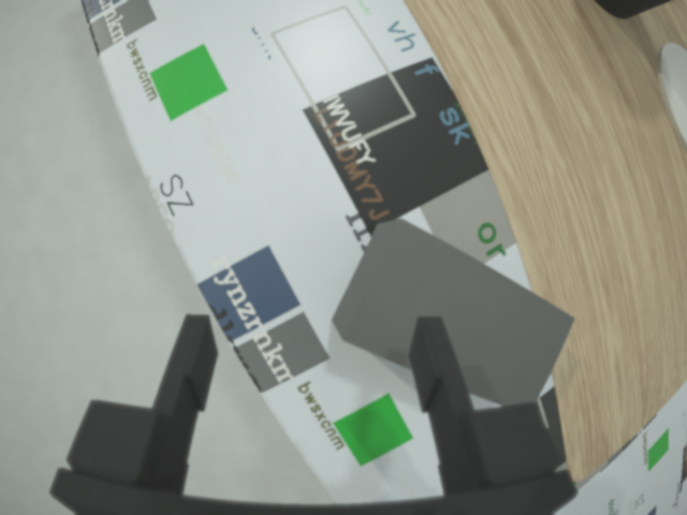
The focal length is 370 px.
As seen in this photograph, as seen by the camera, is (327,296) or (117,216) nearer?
(327,296)

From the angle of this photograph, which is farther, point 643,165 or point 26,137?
point 26,137

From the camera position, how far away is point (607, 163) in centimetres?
15.6

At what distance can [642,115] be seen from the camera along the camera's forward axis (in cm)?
16.1

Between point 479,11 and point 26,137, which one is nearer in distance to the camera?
point 479,11

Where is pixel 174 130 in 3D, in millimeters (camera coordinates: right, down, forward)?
(-65, -50, 128)

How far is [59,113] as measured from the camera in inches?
29.40

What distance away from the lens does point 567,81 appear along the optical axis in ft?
0.497

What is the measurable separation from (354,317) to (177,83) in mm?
114

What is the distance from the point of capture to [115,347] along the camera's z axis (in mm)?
792

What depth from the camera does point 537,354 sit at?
0.117 meters

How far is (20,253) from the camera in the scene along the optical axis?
74.3 centimetres

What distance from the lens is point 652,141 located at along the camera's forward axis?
0.162 metres

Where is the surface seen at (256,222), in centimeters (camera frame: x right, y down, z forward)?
(-3.2, -1.3, 13.4)

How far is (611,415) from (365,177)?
19.3 centimetres

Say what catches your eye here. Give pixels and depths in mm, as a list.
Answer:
- block (471, 306): 112 mm

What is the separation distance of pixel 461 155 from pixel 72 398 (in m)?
1.098

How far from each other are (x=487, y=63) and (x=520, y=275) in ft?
0.316
